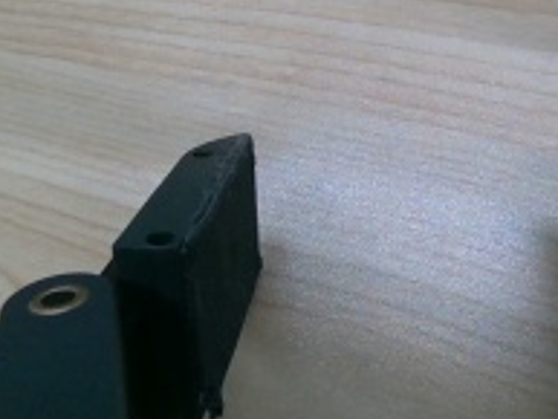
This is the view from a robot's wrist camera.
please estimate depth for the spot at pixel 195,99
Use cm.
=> 12.8
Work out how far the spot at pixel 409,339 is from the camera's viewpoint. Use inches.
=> 4.0
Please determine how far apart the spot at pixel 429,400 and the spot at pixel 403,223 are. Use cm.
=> 3.0
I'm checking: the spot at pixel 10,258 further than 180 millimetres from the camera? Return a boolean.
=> False
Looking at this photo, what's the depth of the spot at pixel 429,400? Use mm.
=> 98
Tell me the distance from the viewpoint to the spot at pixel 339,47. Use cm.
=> 12.8
